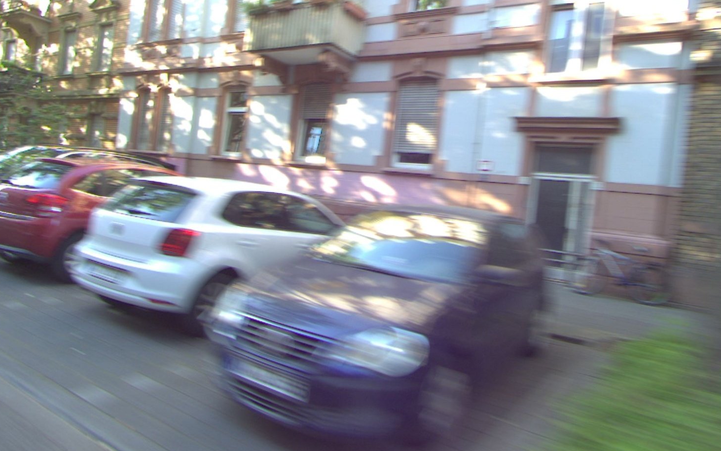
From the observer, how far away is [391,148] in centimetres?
1206

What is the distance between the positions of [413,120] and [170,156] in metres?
9.13

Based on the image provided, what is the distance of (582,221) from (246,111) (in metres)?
10.3

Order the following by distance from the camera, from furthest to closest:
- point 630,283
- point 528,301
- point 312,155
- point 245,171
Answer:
1. point 312,155
2. point 245,171
3. point 630,283
4. point 528,301

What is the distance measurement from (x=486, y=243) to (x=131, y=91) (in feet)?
58.1

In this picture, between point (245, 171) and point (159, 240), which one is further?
point (245, 171)

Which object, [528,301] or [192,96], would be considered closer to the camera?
[528,301]

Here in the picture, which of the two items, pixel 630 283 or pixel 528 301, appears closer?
pixel 528 301

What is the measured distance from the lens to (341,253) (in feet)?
13.0

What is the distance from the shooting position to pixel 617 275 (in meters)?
8.37

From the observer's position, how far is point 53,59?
22254 mm

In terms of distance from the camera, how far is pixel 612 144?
8819 mm

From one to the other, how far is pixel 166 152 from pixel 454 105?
415 inches

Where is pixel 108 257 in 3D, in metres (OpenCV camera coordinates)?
(-2.33, 0.28, 4.77)

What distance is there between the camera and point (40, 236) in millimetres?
6032

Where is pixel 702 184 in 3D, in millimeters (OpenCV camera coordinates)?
(5974, -685, 7974)

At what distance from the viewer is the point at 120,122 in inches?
738

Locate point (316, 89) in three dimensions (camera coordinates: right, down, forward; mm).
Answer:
(-1187, -3665, 13656)

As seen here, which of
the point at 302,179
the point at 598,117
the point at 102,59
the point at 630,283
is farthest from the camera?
the point at 102,59

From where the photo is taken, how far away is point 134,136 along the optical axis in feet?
59.9

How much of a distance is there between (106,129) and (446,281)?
64.1 ft

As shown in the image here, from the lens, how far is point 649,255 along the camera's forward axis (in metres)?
8.30

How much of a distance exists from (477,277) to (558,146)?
284 inches
